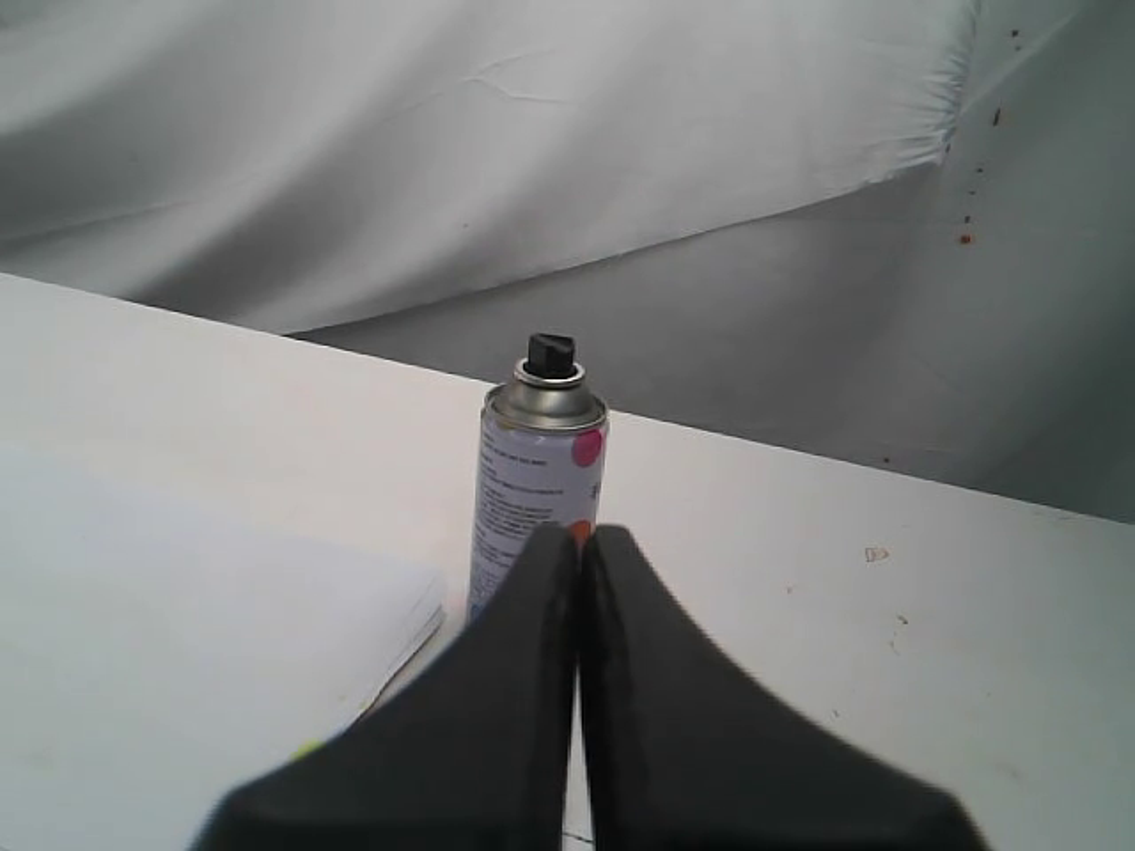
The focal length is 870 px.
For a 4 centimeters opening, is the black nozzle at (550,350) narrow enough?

yep

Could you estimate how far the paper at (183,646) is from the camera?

41.3 centimeters

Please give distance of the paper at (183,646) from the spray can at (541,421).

20.1 centimeters

